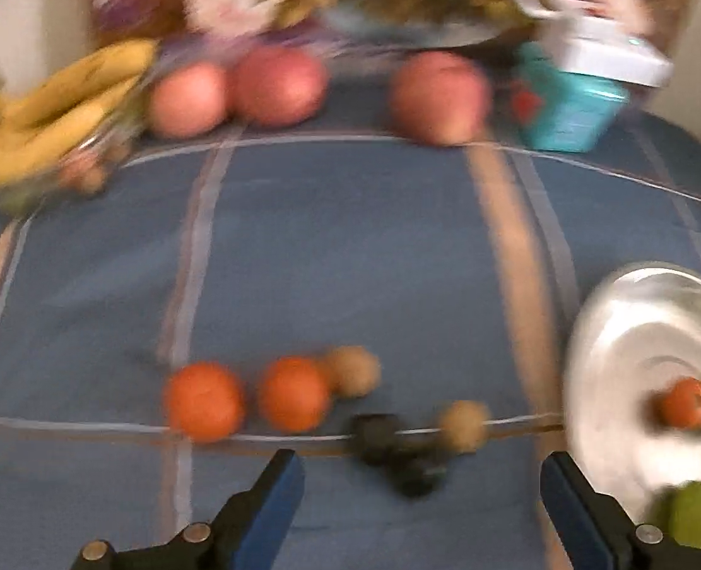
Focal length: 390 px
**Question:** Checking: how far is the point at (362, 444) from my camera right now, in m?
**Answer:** 0.163 metres

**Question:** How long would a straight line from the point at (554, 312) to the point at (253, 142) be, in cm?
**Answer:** 24.5 centimetres

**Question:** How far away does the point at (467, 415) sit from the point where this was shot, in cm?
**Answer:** 16.6 centimetres

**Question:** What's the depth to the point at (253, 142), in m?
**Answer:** 0.281 metres

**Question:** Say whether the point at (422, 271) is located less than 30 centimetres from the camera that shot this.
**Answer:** Yes

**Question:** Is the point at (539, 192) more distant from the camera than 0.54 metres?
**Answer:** No

